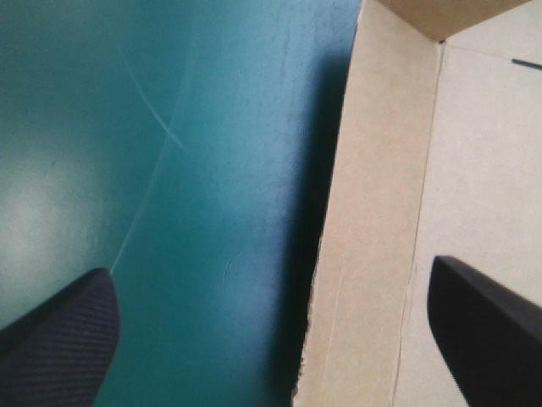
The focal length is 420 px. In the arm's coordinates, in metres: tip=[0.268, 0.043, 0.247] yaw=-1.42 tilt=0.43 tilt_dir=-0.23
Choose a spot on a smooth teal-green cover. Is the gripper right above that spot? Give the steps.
Smooth teal-green cover: at (168, 126)
Where the gripper would land: (227, 237)
Gap right in the image ≈ -0.040 m
Gap up in the image ≈ 0.079 m
Image right, in the arm's axes = (cos(yaw), sin(yaw)) = (cos(-1.42), sin(-1.42)) = (0.150, -0.989)
Image up, in the arm's axes = (-sin(yaw), cos(yaw)) = (0.989, 0.150)
Move = gap right · image right + gap up · image up = -0.040 · (0.150, -0.989) + 0.079 · (0.989, 0.150) = (0.072, 0.051) m
New position = tip + move = (0.268, 0.043) + (0.072, 0.051) = (0.340, 0.094) m
Length of the move = √(0.072² + 0.051²) = 0.088 m
Lined up (within 0.02 m)? 0.088 ≥ 0.02, so no
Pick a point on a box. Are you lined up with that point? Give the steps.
Box: at (437, 173)
Where the gripper would land: (227, 237)
Gap right in the image ≈ 0.161 m
Gap up in the image ≈ 0.042 m
Image right, in the arm's axes = (cos(yaw), sin(yaw)) = (cos(-1.42), sin(-1.42)) = (0.150, -0.989)
Image up, in the arm's axes = (-sin(yaw), cos(yaw)) = (0.989, 0.150)
Move = gap right · image right + gap up · image up = 0.161 · (0.150, -0.989) + 0.042 · (0.989, 0.150) = (0.066, -0.153) m
New position = tip + move = (0.268, 0.043) + (0.066, -0.153) = (0.334, -0.110) m
Length of the move = √(0.066² + (-0.153)²) = 0.167 m
Lined up (within 0.02 m)? 0.167 ≥ 0.02, so no
